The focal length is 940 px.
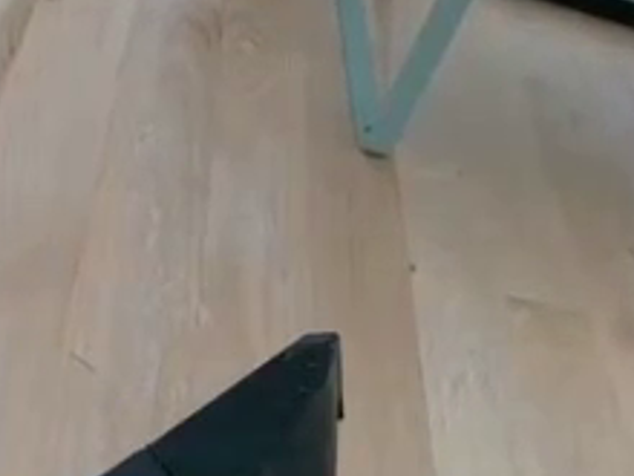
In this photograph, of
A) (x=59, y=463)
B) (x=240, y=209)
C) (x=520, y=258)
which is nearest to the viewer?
(x=59, y=463)

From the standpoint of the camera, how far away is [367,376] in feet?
1.219

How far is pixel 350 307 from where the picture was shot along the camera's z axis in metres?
0.395

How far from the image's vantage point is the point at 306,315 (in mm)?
384

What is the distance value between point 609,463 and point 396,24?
0.306 m

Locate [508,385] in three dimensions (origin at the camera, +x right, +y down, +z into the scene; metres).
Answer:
(0.082, 0.062, 0.390)

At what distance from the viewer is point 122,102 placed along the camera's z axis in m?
0.442

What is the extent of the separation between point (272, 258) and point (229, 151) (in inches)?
2.65

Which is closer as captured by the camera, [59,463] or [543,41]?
[59,463]

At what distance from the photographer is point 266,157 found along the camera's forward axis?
0.447 m

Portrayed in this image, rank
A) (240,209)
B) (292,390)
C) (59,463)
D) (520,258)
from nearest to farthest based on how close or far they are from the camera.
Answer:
(292,390) → (59,463) → (240,209) → (520,258)

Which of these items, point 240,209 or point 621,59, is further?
point 621,59

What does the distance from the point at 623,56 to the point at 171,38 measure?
1.097ft

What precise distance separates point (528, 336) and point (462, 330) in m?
0.033

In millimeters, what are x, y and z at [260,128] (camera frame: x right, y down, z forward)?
(-26, -54, 461)

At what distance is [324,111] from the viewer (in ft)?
1.598

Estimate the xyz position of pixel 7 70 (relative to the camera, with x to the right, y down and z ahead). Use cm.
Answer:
(-13.8, -7.6, 43.4)

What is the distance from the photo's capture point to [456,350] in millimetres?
396

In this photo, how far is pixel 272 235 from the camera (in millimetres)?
411

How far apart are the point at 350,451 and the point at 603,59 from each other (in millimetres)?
399

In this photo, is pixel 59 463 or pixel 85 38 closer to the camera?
pixel 59 463

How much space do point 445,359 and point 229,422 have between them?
318 millimetres

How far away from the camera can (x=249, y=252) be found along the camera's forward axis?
1.312ft
